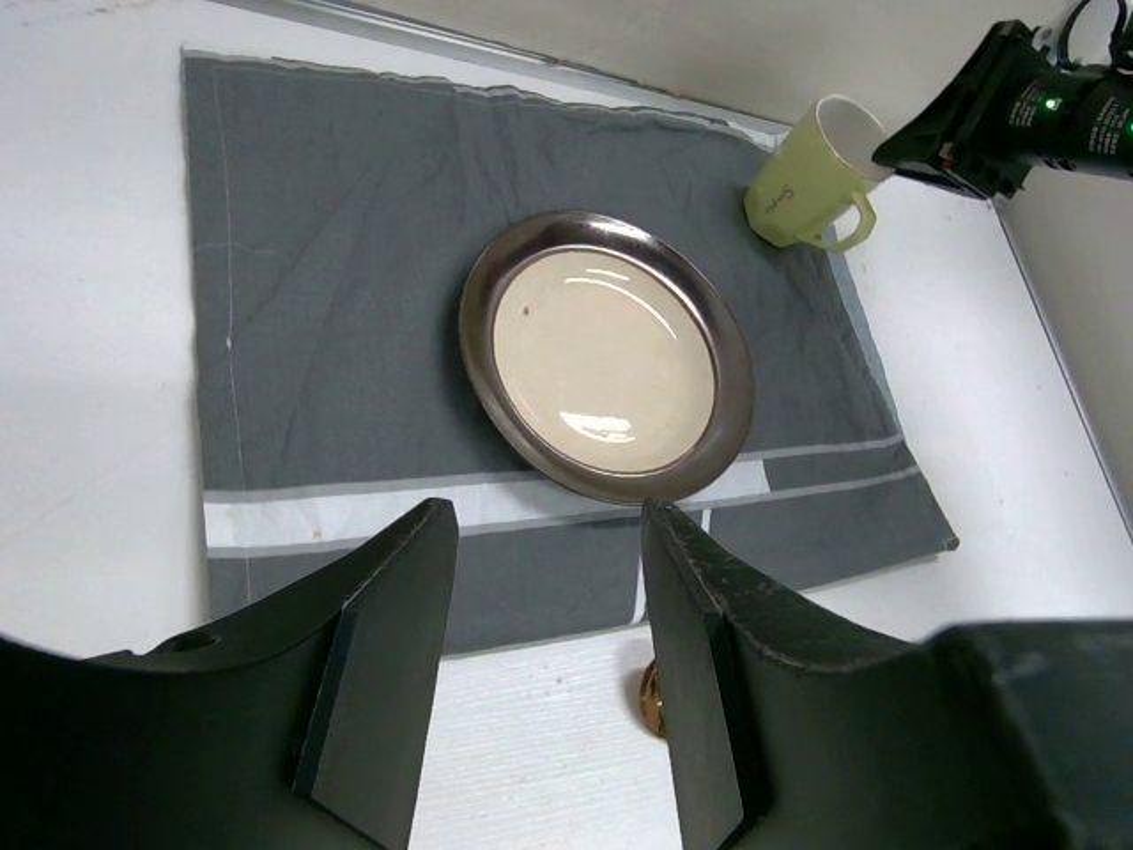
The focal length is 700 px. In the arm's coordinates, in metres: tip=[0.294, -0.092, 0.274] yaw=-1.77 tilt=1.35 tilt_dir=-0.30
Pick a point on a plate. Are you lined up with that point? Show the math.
Plate: pixel (608, 362)
Spot straight below the gripper: (372, 657)
Error right in the image ≈ 0.139 m
Error up in the image ≈ 0.205 m
Image right, in the arm's axes = (cos(yaw), sin(yaw)) = (cos(-1.77), sin(-1.77)) = (-0.198, -0.980)
Image up, in the arm's axes = (-sin(yaw), cos(yaw)) = (0.980, -0.198)
Move = error right · image right + error up · image up = 0.139 · (-0.198, -0.980) + 0.205 · (0.980, -0.198) = (0.173, -0.177) m
Goal = tip + move = (0.294, -0.092) + (0.173, -0.177) = (0.467, -0.269) m
Length of the move = √(0.173² + (-0.177)²) = 0.248 m
Lined up (within 0.02 m)? 0.248 ≥ 0.02, so no
